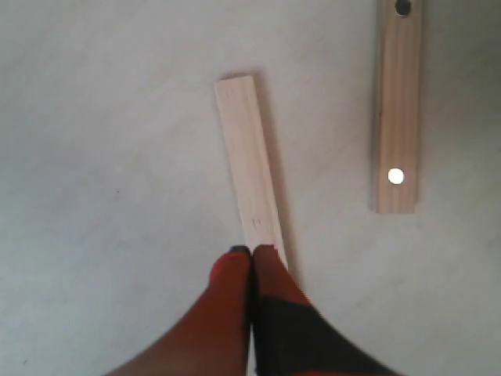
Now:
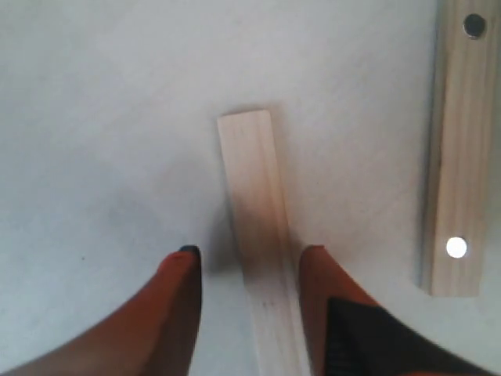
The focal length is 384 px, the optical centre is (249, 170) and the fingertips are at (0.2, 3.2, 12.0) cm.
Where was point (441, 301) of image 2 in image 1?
[386, 218]
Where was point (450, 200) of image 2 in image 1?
[390, 141]
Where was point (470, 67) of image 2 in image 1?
[401, 40]
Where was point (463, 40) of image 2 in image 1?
[395, 18]
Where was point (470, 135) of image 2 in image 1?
[403, 92]
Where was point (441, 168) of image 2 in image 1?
[381, 118]
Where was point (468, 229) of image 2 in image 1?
[404, 162]
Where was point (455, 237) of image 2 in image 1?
[395, 168]
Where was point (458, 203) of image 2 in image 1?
[396, 142]
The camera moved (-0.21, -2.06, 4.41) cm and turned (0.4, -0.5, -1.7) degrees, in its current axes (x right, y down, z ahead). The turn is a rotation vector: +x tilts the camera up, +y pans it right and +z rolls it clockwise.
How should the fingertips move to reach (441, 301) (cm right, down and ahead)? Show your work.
In image 1: (386, 218)
Lens distortion: small
Without the rotation = (386, 218) rotated by (-0.4, 0.5, 1.7) degrees = (388, 225)
Shift in y = 225 - 301 = -76 px
Pixels from centre = 225 - 170 = 55 px
Depth = (focal length * move down - pixels from centre * move ahead) / shift = (384 * (-2.06) - 55 * 4.41) / (-76) = (-791.04 - 242.55) / (-76) = -1033.59 / (-76) = 13.6 cm
Right of the camera = (x - centre x) * depth / focal length = (441 - 249) * 13.6 / 384 = 6.8 cm
Down from the camera = (y - centre y) * depth / focal length = (301 - 170) * 13.6 / 384 = 4.6 cm
Offset = (right, down, depth) - fingertips = (6.8, 4.6, 13.6) - (0.2, 3.2, 12.0) = (6.6, 1.4, 1.6) cm
Would the fingertips close on that exact spot? no
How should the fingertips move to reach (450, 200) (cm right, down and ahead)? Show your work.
In image 1: (390, 141)
Lens distortion: small
Without the rotation = (390, 141) rotated by (-0.4, 0.5, 1.7) degrees = (395, 148)
Shift in x = 395 - 450 = -55 px
Pixels from centre = 395 - 249 = 146 px
Depth = (focal length * move right - pixels from centre * move ahead) / shift = (384 * (-0.21) - 146 * 4.41) / (-55) = (-80.64 - 643.86) / (-55) = -724.5 / (-55) = 13.2 cm
Right of the camera = (x - centre x) * depth / focal length = (450 - 249) * 13.2 / 384 = 6.9 cm
Down from the camera = (y - centre y) * depth / focal length = (200 - 170) * 13.2 / 384 = 1.0 cm
Offset = (right, down, depth) - fingertips = (6.9, 1.0, 13.2) - (0.2, 3.2, 12.0) = (6.7, -2.2, 1.2) cm
Would the fingertips close on that exact spot? no
